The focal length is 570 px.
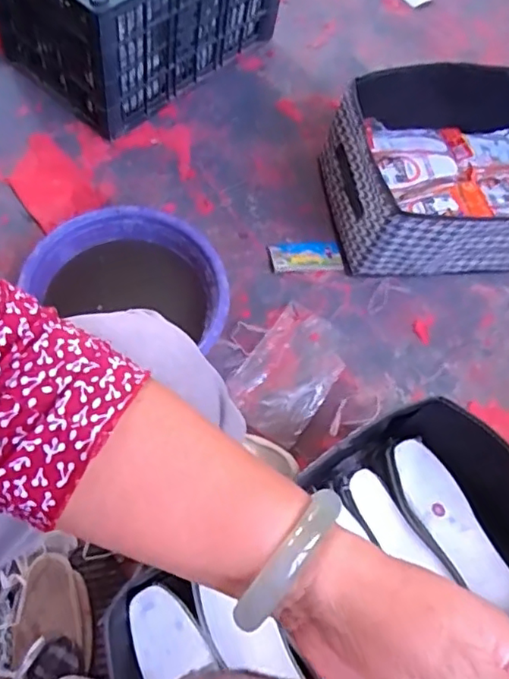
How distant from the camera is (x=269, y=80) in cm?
118.9

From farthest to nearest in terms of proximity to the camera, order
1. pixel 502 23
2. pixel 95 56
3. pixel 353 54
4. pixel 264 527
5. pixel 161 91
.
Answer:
pixel 502 23, pixel 353 54, pixel 161 91, pixel 95 56, pixel 264 527

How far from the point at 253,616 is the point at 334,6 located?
1.32 m

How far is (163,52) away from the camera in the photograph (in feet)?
3.28

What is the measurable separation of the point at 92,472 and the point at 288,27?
1276 mm

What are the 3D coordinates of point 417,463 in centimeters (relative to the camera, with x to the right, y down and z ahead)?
(20.3, 15.4, 76.5)

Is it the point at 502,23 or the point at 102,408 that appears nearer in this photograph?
the point at 102,408

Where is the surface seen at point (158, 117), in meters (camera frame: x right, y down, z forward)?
(-0.196, -0.455, 1.114)

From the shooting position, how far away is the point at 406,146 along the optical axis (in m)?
1.05

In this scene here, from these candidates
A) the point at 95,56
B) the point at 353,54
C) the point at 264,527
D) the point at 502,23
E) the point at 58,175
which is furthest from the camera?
the point at 502,23

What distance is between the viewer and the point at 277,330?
913mm

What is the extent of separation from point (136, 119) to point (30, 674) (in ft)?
3.09

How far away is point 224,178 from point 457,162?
42.1cm

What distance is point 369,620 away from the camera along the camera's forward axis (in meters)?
0.25

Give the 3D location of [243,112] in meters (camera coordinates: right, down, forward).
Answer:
(-0.023, -0.468, 1.140)

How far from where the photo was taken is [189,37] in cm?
102.5

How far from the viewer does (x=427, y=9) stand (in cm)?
136.3

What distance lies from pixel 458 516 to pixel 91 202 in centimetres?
72.7

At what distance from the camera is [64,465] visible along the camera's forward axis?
0.882 ft

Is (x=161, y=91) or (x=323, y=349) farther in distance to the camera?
(x=161, y=91)

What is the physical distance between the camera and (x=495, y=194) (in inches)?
41.93

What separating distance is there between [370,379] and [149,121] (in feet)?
2.16

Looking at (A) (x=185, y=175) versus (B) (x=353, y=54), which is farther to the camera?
(B) (x=353, y=54)
